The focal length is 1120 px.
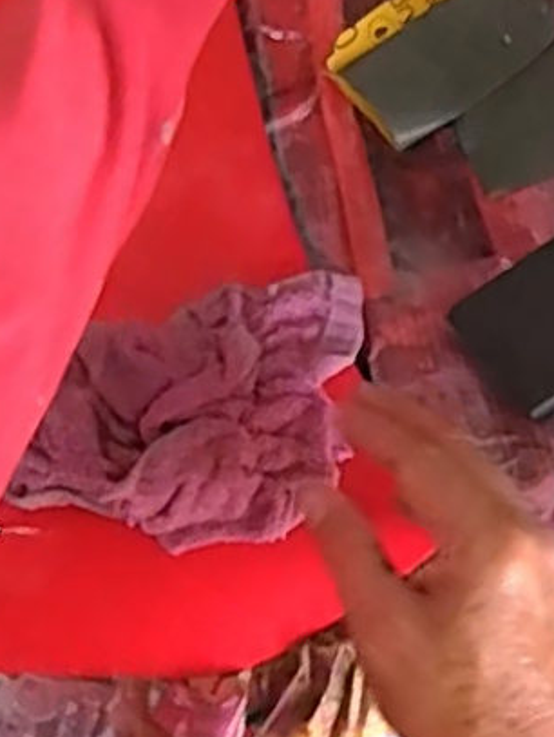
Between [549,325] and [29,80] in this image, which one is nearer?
[29,80]

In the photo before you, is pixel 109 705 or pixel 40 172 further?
pixel 109 705

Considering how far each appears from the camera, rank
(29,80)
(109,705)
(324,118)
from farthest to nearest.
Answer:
1. (324,118)
2. (109,705)
3. (29,80)

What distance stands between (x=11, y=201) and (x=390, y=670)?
201 mm

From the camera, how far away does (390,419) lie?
439 millimetres

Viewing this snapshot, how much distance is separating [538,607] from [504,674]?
26 mm

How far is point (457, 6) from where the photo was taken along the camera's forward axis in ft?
1.907

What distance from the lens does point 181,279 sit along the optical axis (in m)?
0.588

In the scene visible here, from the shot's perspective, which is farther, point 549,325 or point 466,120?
point 466,120

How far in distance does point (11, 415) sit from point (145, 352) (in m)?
0.127

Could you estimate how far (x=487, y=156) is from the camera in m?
0.567

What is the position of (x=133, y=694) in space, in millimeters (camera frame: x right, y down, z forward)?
(-66, 150, 541)

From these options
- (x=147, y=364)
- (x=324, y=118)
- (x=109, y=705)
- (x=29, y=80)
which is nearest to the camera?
(x=29, y=80)

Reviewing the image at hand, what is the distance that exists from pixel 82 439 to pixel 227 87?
0.665 feet

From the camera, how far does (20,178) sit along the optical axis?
362 mm

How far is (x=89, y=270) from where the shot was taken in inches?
15.04

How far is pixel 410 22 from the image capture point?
58.3 centimetres

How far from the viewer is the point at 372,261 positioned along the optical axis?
0.566m

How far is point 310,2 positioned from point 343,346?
214mm

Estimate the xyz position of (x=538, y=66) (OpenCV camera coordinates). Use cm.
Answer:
(13.7, -15.8, 56.8)

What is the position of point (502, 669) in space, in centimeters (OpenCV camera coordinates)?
(7.6, 10.1, 38.1)

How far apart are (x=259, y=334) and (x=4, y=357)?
0.194 m

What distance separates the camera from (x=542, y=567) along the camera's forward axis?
1.301 feet
